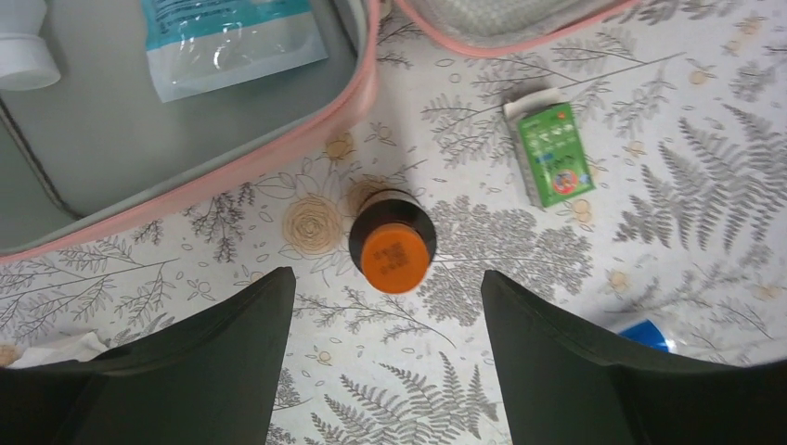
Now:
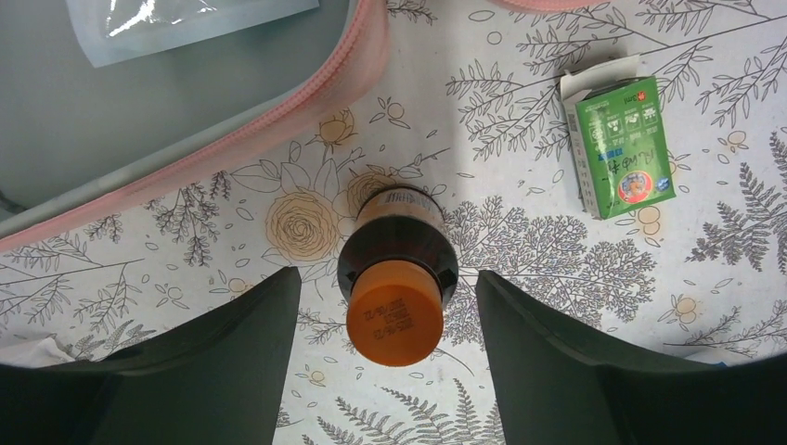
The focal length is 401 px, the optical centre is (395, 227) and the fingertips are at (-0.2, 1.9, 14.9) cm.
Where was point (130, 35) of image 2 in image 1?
[191, 79]
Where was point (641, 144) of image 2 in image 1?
[565, 149]
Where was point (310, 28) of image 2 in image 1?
[319, 73]
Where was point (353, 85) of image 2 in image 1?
[355, 112]
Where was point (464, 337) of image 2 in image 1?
[446, 314]
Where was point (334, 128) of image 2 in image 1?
[337, 146]
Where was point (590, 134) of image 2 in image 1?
[528, 144]
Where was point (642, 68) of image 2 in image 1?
[563, 97]
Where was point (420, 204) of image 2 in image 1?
[407, 198]
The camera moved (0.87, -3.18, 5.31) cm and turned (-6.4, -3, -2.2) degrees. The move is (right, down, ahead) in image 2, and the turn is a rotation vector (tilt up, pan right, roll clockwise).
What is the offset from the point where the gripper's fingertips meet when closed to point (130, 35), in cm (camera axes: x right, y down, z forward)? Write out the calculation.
Match in image 1: (191, 79)
Lens distortion: small
Without the rotation = (191, 79) rotated by (6.4, 3, 2.2) degrees = (214, 23)
Shift in x = 214 - 130 = 84 px
Pixels from centre = 214 - 395 = -181 px
Depth = (focal length * move right - pixels from centre * move ahead) / shift = (401 * 0.87 - (-181) * 5.31) / 84 = (348.87 - (-961.11)) / 84 = 1309.98 / 84 = 15.6 cm
Right of the camera ~ -10.5 cm
Down from the camera ~ -7.6 cm
From the fingertips = (right, down, depth) - fingertips = (-10.5, -7.6, 15.6) - (-0.2, 1.9, 14.9) = (-10.3, -9.5, 0.7) cm
Is that point where the fingertips would close? no
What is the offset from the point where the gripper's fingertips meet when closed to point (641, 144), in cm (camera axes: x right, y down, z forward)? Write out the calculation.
Match in image 1: (565, 149)
Lens distortion: small
Without the rotation = (565, 149) rotated by (6.4, 3, 2.2) degrees = (600, 106)
Shift in x = 600 - 641 = -41 px
Pixels from centre = 600 - 395 = 205 px
Depth = (focal length * move right - pixels from centre * move ahead) / shift = (401 * 0.87 - 205 * 5.31) / (-41) = (348.87 - 1088.55) / (-41) = -739.68 / (-41) = 18.0 cm
Right of the camera ~ 11.2 cm
Down from the camera ~ -3.8 cm
From the fingertips = (right, down, depth) - fingertips = (11.2, -3.8, 18.0) - (-0.2, 1.9, 14.9) = (11.4, -5.7, 3.1) cm
Is that point where the fingertips would close? no
